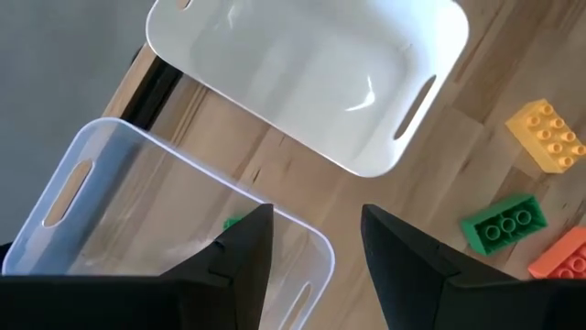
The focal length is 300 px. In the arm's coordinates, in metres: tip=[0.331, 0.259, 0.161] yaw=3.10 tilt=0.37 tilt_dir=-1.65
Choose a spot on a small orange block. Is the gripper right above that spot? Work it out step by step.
Small orange block: at (540, 129)
Going straight down, the gripper lands at: (303, 192)
Gap right in the image ≈ 0.219 m
Gap up in the image ≈ 0.057 m
Image right, in the arm's axes = (cos(yaw), sin(yaw)) = (cos(3.10), sin(3.10)) = (-0.999, 0.042)
Image up, in the arm's axes = (-sin(yaw), cos(yaw)) = (-0.042, -0.999)
Move = gap right × image right + gap up × image up = 0.219 × (-0.999, 0.042) + 0.057 × (-0.042, -0.999) = (-0.221, -0.048) m
Target = tip + move = (0.331, 0.259) + (-0.221, -0.048) = (0.110, 0.211) m
Length of the move = √((-0.221)² + (-0.048)²) = 0.226 m
Lined up (within 0.02 m)? 0.226 ≥ 0.02, so no
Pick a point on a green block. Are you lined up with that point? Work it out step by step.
Green block: at (511, 219)
Going straight down, the gripper lands at: (303, 192)
Gap right in the image ≈ 0.187 m
Gap up in the image ≈ -0.024 m
Image right, in the arm's axes = (cos(yaw), sin(yaw)) = (cos(3.10), sin(3.10)) = (-0.999, 0.042)
Image up, in the arm's axes = (-sin(yaw), cos(yaw)) = (-0.042, -0.999)
Move = gap right × image right + gap up × image up = 0.187 × (-0.999, 0.042) + (-0.024) × (-0.042, -0.999) = (-0.186, 0.032) m
Target = tip + move = (0.331, 0.259) + (-0.186, 0.032) = (0.145, 0.291) m
Length of the move = √((-0.186)² + 0.032²) = 0.189 m
Lined up (within 0.02 m)? 0.189 ≥ 0.02, so no
